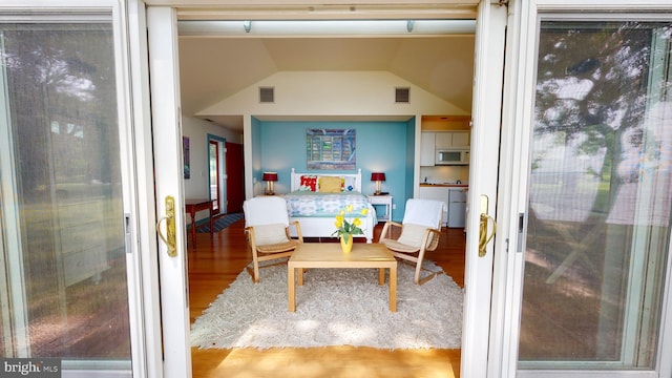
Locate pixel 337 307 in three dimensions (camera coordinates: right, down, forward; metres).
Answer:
(0.01, 1.08, 2.36)

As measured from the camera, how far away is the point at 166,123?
133cm

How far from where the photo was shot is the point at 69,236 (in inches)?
51.8

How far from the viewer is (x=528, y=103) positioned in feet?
3.94

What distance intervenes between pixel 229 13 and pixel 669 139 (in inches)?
90.7

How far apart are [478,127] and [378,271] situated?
220cm

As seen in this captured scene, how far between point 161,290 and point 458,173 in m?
6.08

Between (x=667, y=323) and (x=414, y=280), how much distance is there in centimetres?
183

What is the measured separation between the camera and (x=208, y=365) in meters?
1.69

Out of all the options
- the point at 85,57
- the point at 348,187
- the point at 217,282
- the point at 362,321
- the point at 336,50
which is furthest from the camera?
the point at 348,187

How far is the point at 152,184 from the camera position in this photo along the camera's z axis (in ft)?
4.36

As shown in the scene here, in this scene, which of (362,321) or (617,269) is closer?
(617,269)

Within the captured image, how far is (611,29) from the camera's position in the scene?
124 cm

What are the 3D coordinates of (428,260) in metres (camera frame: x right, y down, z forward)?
(1.30, 1.01, 3.61)

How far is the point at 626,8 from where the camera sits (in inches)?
47.2

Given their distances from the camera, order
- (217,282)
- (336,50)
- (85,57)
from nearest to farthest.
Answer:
(85,57) < (217,282) < (336,50)

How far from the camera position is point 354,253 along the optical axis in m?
2.53

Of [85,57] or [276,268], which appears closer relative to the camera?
[85,57]

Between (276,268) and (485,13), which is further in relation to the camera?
(276,268)

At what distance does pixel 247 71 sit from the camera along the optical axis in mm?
4734

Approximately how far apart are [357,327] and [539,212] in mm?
1521

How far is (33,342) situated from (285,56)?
4626mm

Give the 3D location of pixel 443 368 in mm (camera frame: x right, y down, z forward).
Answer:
(703, 1170, 1686)
